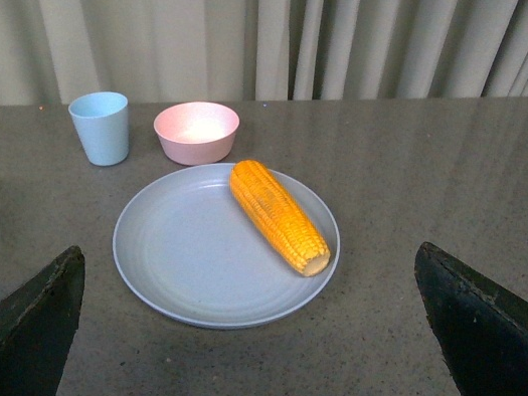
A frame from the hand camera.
Operator: The blue cup at (100, 128) would fall on which page of a book spread, left or right, if the image is printed mirrored?
Robot: right
Operator: Splitting the image down the middle and listing items per half, on which half's list, left or right, does the blue cup at (100, 128) appear?
Robot: left
